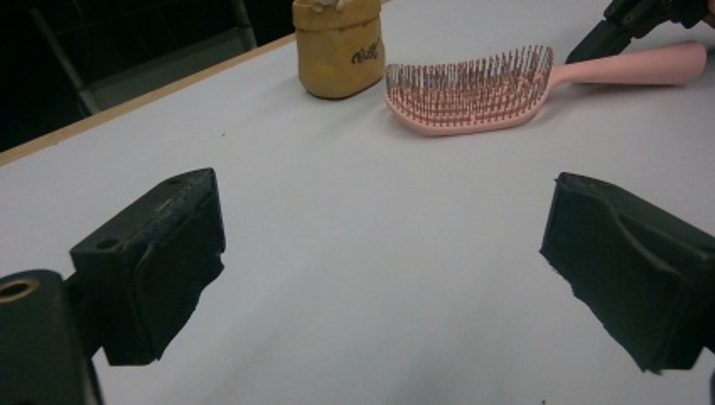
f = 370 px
Where along the depth axis is the tan pot at (338, 46), counting from the camera?
a: 50.7 cm
b: 30.4 cm
Answer: b
is the surface at (162, 71) closer than 300 cm to the camera
a: No
b: Yes
Answer: b
For the log: distance between the surface at (432, 56) and the tan pot at (338, 46)?
a: 13.3 cm
b: 7.4 cm
c: 24.0 cm
d: 43.4 cm
Answer: a
Looking at this photo, is the hairbrush at (471, 90) farther from the camera than the surface at (263, 90)?
a: Yes
b: No
Answer: b
Is the surface at (419, 228) nearer to the camera than the surface at (179, 93), or the other way round?
a: the surface at (419, 228)
b: the surface at (179, 93)
Answer: a
Find the depth of the surface at (442, 70).
a: 47.2 cm
b: 81.8 cm
c: 15.7 cm
d: 27.3 cm
Answer: d
